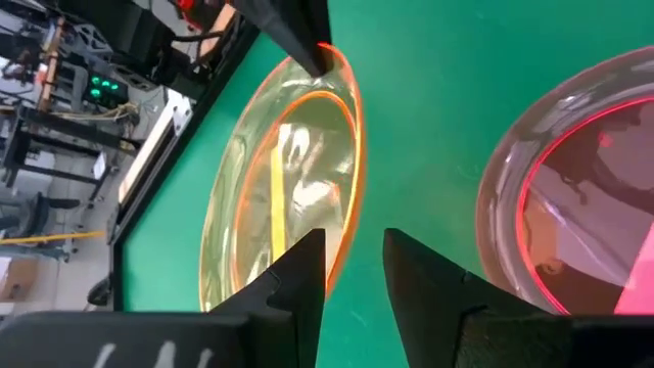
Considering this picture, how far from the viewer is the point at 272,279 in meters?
0.069

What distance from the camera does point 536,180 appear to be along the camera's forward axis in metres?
0.166

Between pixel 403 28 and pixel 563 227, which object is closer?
pixel 563 227

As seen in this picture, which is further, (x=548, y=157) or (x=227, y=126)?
(x=227, y=126)

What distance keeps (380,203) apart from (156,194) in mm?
462

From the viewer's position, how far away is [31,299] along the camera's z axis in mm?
3644

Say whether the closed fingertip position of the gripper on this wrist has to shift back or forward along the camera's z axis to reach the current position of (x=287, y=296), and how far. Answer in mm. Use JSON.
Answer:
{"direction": "back", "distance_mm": 48}

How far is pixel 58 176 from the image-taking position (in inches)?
141.36

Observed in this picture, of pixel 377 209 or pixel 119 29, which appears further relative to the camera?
pixel 119 29

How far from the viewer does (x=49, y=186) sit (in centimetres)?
376.3

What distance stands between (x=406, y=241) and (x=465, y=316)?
0.114 feet

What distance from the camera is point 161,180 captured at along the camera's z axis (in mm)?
549

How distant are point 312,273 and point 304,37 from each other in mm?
110

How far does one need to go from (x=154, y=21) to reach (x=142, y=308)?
0.407 meters

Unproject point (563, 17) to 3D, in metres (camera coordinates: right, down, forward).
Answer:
(0.126, -0.091, 0.176)

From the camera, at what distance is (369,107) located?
0.867 ft

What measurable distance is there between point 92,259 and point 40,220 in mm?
923

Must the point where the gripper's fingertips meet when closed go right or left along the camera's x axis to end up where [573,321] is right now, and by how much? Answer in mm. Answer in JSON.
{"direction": "right", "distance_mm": 18}

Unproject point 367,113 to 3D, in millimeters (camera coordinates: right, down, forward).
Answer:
(30, -59, 265)

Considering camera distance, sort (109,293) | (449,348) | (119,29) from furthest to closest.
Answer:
(109,293) > (119,29) > (449,348)

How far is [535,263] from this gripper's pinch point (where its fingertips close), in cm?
10.4

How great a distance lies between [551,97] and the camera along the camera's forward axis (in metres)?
0.168

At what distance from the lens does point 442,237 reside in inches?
7.77

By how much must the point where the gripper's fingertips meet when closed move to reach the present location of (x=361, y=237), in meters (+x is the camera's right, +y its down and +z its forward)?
(0.013, 0.017, 0.131)

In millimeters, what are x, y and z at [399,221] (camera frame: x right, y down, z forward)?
(46, 23, 222)

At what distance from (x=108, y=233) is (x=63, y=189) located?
162.07 inches

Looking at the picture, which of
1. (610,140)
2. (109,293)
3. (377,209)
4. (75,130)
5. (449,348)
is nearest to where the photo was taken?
(449,348)
